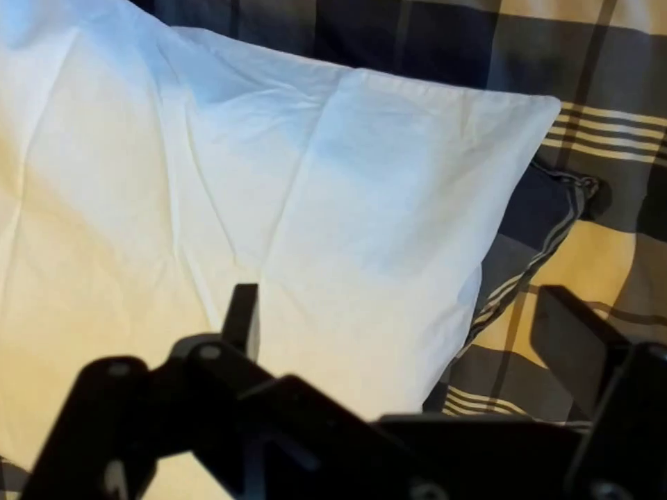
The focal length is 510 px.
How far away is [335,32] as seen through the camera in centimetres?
45.0

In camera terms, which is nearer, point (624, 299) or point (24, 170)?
point (24, 170)

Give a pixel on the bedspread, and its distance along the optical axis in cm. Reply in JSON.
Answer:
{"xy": [598, 254], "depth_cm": 48.3}

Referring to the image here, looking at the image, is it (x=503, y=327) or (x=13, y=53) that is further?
(x=503, y=327)

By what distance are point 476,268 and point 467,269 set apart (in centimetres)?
1.2

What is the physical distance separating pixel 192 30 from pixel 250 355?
0.320 m

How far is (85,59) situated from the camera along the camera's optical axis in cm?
33.2

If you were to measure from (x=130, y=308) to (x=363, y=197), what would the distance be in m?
0.178

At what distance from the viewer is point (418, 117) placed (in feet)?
1.190

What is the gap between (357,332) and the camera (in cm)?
34.6

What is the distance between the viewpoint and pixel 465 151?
0.361m

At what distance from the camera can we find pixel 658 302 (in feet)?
1.600

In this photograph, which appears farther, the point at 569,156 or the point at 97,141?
the point at 569,156

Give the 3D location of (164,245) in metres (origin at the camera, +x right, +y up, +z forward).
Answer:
(-0.113, 0.003, 0.334)

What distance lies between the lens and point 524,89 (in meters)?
0.436

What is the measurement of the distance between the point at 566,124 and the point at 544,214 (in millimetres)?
77

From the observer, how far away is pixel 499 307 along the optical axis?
1.507 feet

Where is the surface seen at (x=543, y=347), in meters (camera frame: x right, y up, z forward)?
(0.063, -0.030, 0.159)
